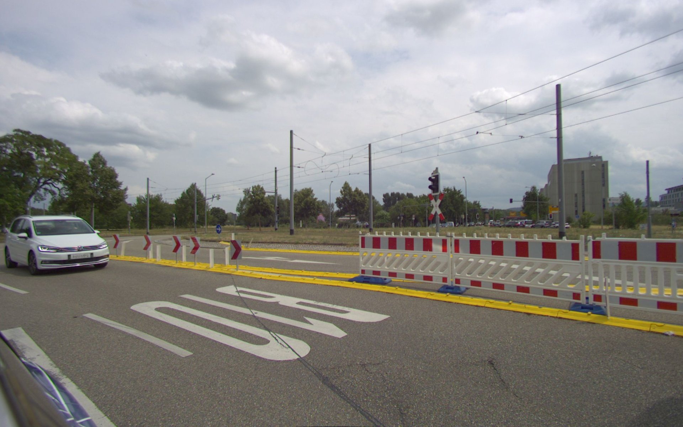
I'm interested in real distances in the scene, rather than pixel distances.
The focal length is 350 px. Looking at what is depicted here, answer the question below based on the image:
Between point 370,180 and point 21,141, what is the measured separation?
4489 cm

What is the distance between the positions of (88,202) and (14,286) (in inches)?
2004

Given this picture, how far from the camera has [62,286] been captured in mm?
7481

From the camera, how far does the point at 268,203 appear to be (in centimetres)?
7021

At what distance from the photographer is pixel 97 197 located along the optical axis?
47697 millimetres

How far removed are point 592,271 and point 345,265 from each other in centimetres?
581

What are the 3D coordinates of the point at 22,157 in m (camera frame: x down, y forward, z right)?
(-7.68, 50.96, -45.04)

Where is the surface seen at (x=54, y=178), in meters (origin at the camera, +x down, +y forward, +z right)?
(-4.35, 46.83, -37.20)

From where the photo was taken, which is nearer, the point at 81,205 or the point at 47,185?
the point at 81,205

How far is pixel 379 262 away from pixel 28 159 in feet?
195

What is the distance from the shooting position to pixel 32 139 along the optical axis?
46343 millimetres

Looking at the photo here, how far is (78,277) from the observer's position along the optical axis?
28.5 ft

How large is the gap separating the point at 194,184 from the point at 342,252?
55.1 m

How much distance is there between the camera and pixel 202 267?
10033mm

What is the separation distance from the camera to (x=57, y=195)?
4887 centimetres

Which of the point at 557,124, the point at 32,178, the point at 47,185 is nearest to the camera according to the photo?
the point at 557,124

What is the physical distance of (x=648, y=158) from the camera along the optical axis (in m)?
18.5

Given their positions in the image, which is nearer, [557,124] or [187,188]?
[557,124]

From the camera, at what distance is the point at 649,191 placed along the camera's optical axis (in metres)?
18.5

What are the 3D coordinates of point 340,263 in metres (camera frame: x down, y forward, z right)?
(1.43, 10.20, 0.13)

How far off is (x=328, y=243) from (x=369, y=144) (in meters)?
20.6

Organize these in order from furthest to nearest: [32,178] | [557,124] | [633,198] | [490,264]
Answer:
[633,198] > [32,178] > [557,124] > [490,264]

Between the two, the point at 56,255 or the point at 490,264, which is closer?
the point at 490,264
